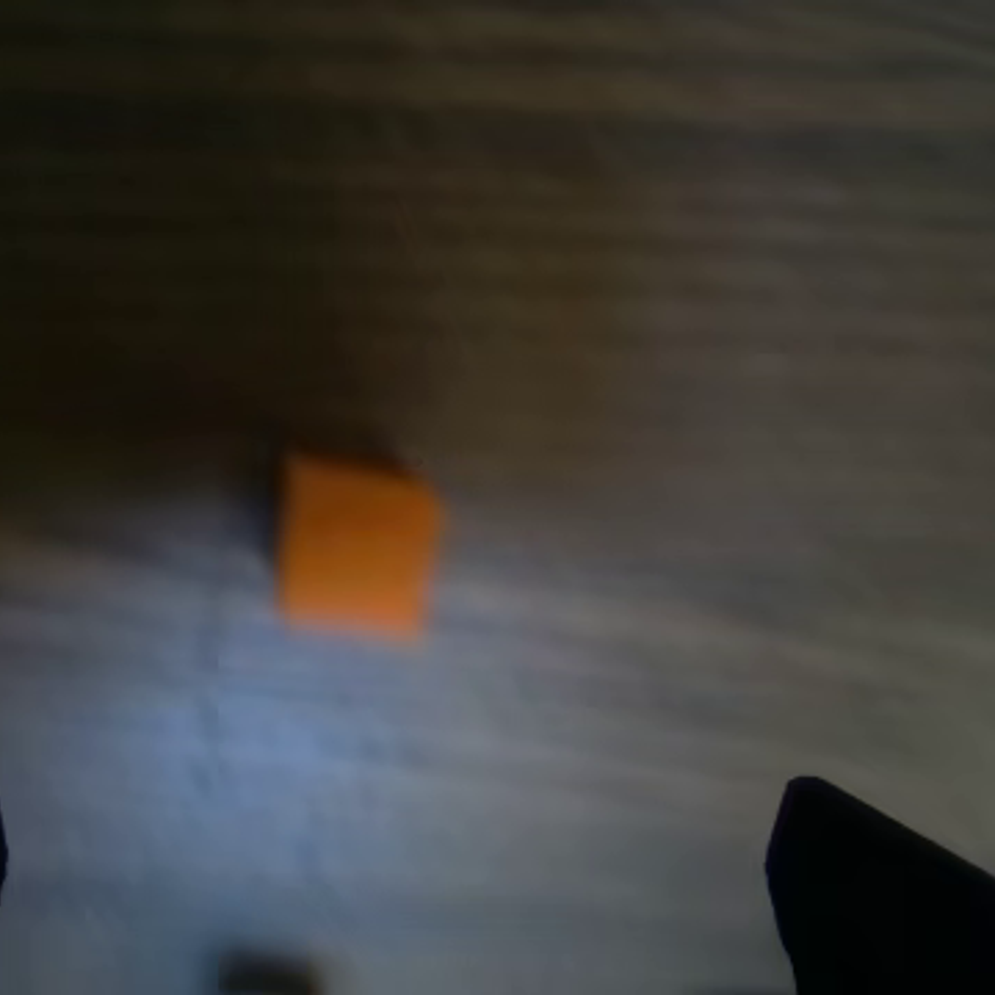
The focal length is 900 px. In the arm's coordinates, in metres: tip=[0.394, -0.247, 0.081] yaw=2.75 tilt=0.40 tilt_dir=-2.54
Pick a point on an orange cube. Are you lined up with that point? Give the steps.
Orange cube: pixel (355, 545)
Going straight down, the gripper lands at: (309, 617)
Gap right in the image ≈ 0.006 m
Gap up in the image ≈ 0.019 m
Image right, in the arm's axes = (cos(yaw), sin(yaw)) = (cos(2.75), sin(2.75)) = (-0.924, 0.382)
Image up, in the arm's axes = (-sin(yaw), cos(yaw)) = (-0.382, -0.924)
Move = gap right × image right + gap up × image up = 0.006 × (-0.924, 0.382) + 0.019 × (-0.382, -0.924) = (-0.013, -0.015) m
Goal = tip + move = (0.394, -0.247) + (-0.013, -0.015) = (0.381, -0.262) m
Length of the move = √((-0.013)² + (-0.015)²) = 0.01985 m
Lined up (within 0.02 m)? 0.01985 < 0.02, so yes
